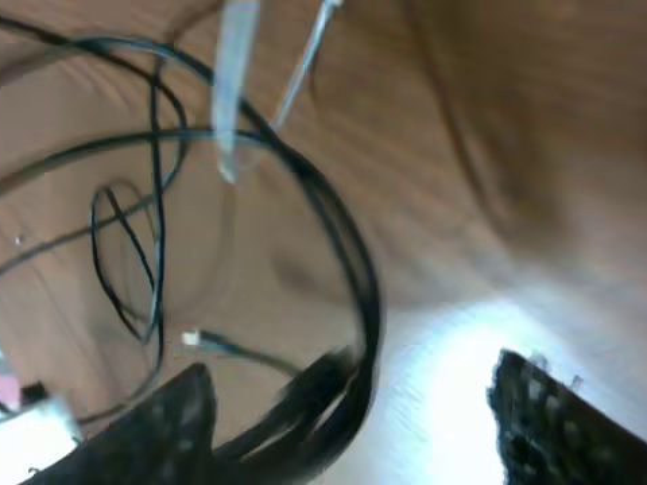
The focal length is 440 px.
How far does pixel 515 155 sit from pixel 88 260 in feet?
1.304

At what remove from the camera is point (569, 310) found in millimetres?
147

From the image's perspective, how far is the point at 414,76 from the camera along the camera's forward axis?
6.93 inches

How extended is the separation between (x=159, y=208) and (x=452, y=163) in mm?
227

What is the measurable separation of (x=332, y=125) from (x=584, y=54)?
107mm

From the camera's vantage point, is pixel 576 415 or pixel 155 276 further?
pixel 155 276

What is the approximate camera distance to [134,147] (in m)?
0.337

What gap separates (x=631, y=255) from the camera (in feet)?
0.436

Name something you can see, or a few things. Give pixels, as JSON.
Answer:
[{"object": "black cable", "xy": [367, 303]}]

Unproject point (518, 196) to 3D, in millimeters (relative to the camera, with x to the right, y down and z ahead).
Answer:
(70, -17, 154)

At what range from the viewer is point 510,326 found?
0.530 ft

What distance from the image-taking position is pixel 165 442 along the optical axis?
75 mm

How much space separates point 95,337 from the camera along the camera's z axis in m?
0.431

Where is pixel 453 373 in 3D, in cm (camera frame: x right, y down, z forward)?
(5.4, 5.4, 17.9)

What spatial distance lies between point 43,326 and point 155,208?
12.62 inches

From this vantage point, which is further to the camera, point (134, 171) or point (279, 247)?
point (134, 171)

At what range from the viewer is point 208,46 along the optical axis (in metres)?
0.264

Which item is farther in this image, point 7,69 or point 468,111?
point 7,69
